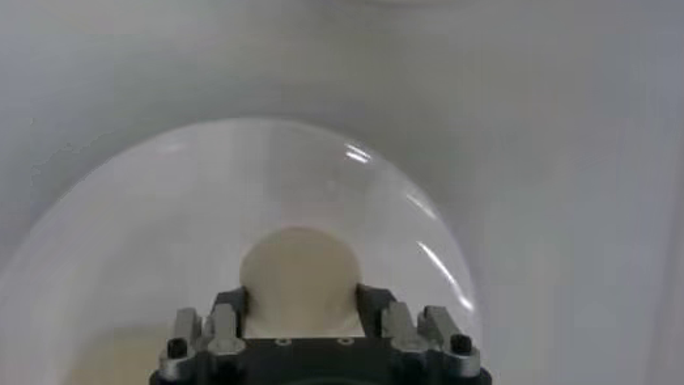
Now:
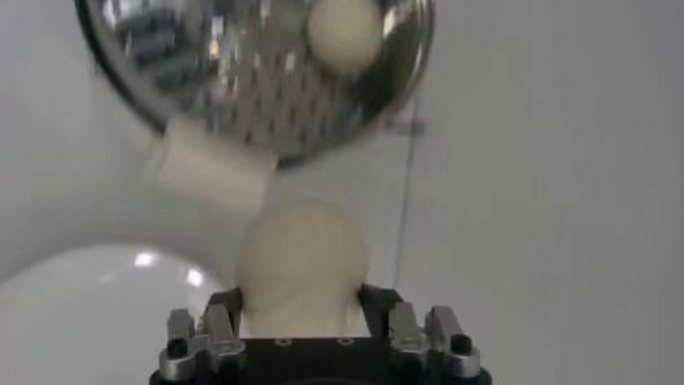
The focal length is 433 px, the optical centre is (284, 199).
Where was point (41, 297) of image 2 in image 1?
[132, 222]
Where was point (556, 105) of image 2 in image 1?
out of view
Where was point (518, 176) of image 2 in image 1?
out of view
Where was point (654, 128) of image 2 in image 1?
out of view
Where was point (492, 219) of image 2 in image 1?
out of view
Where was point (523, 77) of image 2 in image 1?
out of view
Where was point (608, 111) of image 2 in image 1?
out of view
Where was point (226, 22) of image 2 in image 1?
out of view
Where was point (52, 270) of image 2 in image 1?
[145, 175]
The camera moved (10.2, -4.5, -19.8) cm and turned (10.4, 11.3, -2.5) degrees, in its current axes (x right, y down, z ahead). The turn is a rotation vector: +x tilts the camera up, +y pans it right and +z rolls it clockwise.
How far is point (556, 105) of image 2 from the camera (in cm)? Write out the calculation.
In image 1: out of view, so can't triangulate
Estimated depth ~ 70.3 cm
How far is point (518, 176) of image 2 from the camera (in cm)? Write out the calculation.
In image 1: out of view, so can't triangulate
Estimated depth ~ 67.4 cm
